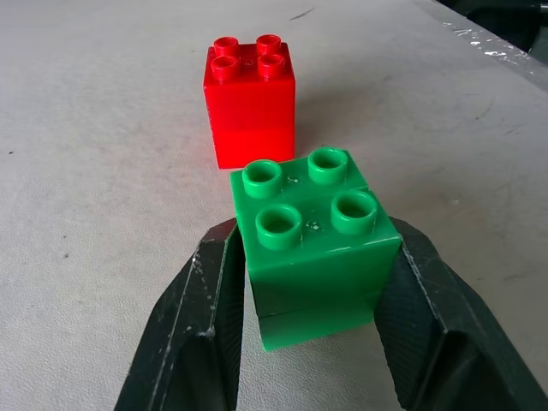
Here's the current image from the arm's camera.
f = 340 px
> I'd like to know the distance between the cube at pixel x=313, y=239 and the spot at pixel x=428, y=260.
About 2.4 cm.
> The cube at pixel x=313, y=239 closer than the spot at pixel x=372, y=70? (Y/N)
Y.
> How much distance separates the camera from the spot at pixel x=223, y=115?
About 12.7 cm.
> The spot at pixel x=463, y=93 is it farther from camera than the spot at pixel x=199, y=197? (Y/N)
Y.
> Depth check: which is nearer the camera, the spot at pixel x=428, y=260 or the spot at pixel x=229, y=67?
The spot at pixel x=428, y=260.
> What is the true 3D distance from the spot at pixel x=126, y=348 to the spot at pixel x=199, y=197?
About 6.0 cm.
